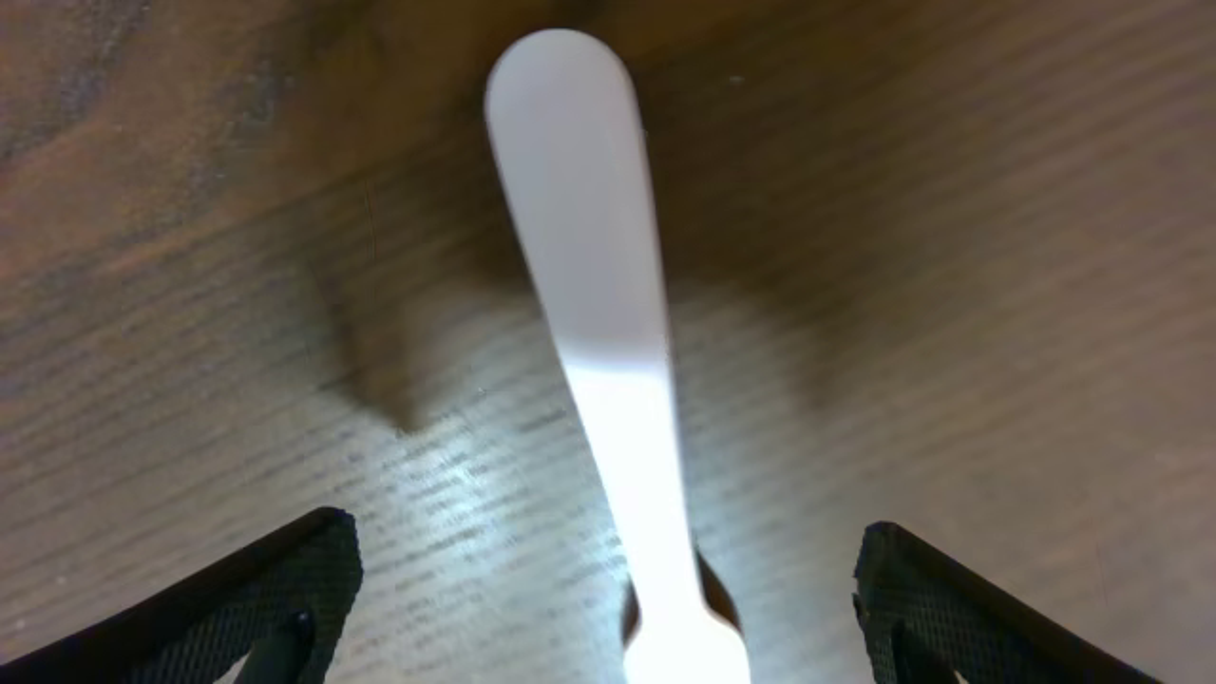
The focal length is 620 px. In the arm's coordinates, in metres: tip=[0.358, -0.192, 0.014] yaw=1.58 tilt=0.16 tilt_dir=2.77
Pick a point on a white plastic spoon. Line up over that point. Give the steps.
White plastic spoon: pixel (567, 143)
Where the gripper would land: (595, 490)
Offset right in the picture ≈ -0.005 m
Offset up in the picture ≈ 0.063 m
Picture right, in the arm's axes = (cos(yaw), sin(yaw)) = (cos(1.58), sin(1.58)) = (-0.009, 1.000)
Picture up, in the arm's axes = (-sin(yaw), cos(yaw)) = (-1.000, -0.009)
Move = offset right × picture right + offset up × picture up = -0.005 × (-0.009, 1.000) + 0.063 × (-1.000, -0.009) = (-0.063, -0.006) m
New position = tip + move = (0.358, -0.192) + (-0.063, -0.006) = (0.295, -0.198) m
Length of the move = √((-0.063)² + (-0.006)²) = 0.063 m
Lined up already (within 0.02 m)? 0.063 ≥ 0.02, so no
